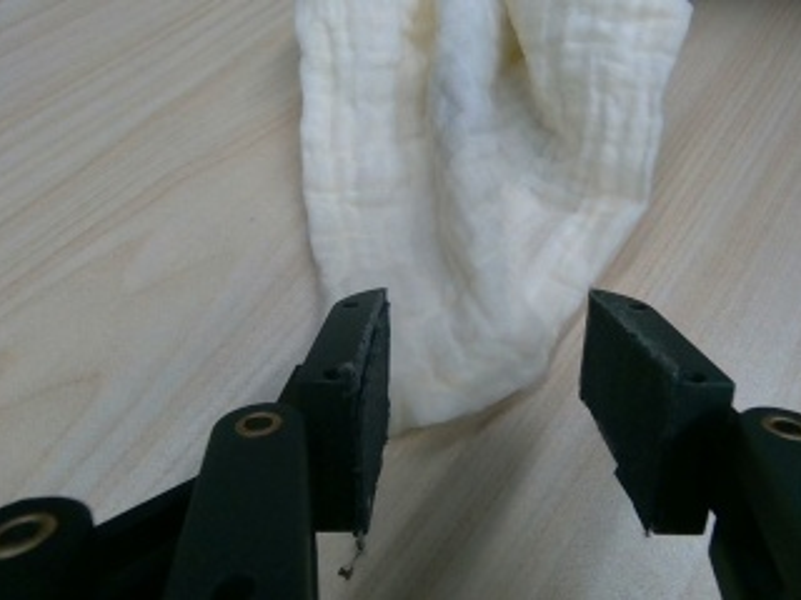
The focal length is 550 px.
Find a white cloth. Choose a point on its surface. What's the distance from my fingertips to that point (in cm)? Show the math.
Where the fingertips would meet: at (487, 336), depth ≈ 11.4 cm
White cloth: at (481, 121), depth ≈ 14.3 cm
Forward = object depth - fingertip depth = 14.3 - 11.4 = 2.9 cm
Right of the fingertips ≈ 0.1 cm
Down from the fingertips ≈ -5.5 cm
Distance = √(forward² + right² + down²) = √(2.9² + 0.1² + (-5.5)²) = 6.2 cm
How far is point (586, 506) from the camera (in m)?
0.119
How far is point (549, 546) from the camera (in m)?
0.115
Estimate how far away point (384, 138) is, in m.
0.151
